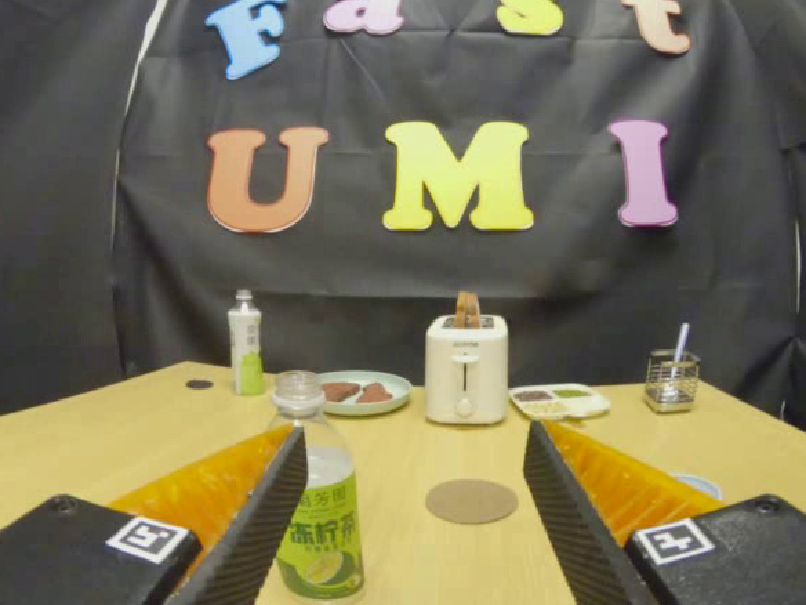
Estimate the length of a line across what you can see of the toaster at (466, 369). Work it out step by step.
Physical size: about 11.9 cm
Opposite edges: (425, 369), (507, 369)
Apparent size = 507 - 425 = 82 px
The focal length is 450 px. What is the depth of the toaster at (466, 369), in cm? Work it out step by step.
Distance from the camera = focal length * physical size / apparent size = 450 * 11.9 / 82 = 65.3 cm
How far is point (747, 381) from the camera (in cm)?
84.6
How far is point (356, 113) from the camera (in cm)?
101.0
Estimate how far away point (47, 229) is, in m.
0.724
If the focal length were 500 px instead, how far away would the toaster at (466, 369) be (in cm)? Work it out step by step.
Distance from the camera = focal length * physical size / apparent size = 500 * 11.9 / 82 = 72.6 cm
